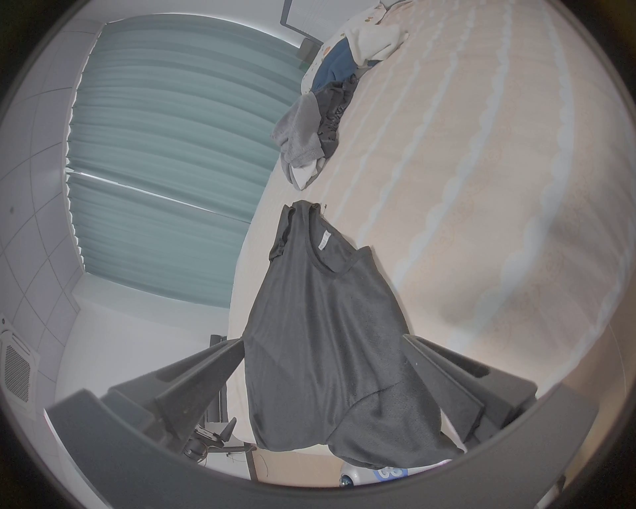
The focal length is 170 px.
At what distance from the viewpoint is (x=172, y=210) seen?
1405 mm

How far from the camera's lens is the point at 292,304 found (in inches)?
12.16

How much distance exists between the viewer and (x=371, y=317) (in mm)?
155

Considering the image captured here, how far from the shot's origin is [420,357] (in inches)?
2.67

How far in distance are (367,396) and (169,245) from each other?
7.648ft

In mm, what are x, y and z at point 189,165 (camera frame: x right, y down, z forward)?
(-1158, -811, 1224)

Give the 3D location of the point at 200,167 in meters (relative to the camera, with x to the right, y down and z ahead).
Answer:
(-1.061, -0.791, 1.271)

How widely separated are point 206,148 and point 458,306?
1.806 meters

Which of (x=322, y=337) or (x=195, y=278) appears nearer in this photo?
(x=322, y=337)

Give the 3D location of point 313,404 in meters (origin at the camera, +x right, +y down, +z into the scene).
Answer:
(-0.006, 0.200, 0.185)

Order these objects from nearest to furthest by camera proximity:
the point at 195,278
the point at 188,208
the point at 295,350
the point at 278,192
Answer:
the point at 295,350 < the point at 278,192 < the point at 188,208 < the point at 195,278

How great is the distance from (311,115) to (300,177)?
152 millimetres

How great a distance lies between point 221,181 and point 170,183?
520mm

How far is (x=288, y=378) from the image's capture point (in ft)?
0.833

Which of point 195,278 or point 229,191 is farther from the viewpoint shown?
point 195,278

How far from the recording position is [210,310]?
2.367m

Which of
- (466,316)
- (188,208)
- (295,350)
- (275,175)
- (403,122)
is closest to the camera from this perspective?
(466,316)

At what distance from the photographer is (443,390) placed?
4.8 centimetres

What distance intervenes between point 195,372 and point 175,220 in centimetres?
209.4

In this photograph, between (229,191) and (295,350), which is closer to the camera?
(295,350)

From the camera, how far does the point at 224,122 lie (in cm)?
110.6

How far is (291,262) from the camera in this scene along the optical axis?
0.362 metres

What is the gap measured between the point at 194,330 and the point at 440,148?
9.578ft
